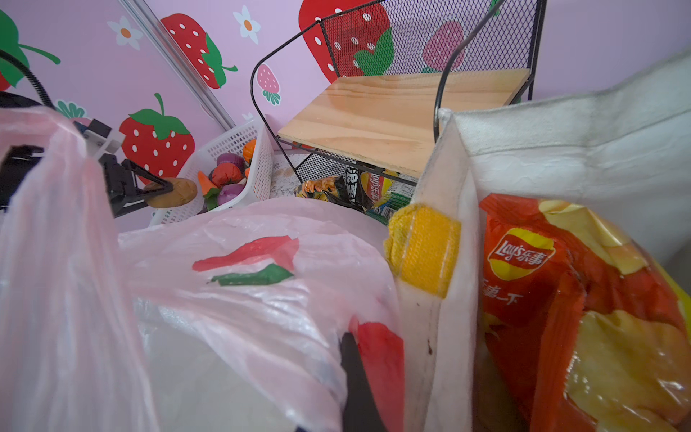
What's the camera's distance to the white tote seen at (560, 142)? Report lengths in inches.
5.0 inches
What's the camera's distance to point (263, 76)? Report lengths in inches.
22.9 inches
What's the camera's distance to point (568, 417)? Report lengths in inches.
4.3 inches
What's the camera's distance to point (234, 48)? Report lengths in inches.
22.2 inches
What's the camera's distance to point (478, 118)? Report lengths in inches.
5.3 inches
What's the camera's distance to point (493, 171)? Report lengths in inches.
5.9 inches
